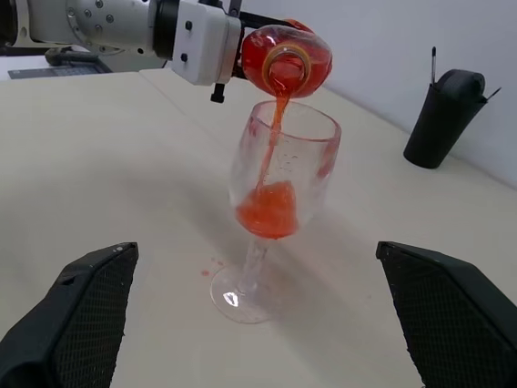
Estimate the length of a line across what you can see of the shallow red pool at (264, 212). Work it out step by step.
Physical size ≈ 4.1 cm
Edges: (238, 219), (295, 206)
Size in pixels = √((295 - 238)² + (219 - 206)²) = 58 px
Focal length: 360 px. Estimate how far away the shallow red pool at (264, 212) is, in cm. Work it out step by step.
Distance from the camera = focal length · physical size / size in pixels = 360 · 4.1 / 58 = 25.4 cm
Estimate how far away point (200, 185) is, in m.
0.460
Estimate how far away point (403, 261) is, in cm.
9.1
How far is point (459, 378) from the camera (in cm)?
6.9
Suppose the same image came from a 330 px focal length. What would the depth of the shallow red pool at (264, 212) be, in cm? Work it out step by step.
Distance from the camera = focal length · physical size / size in pixels = 330 · 4.1 / 58 = 23.3 cm
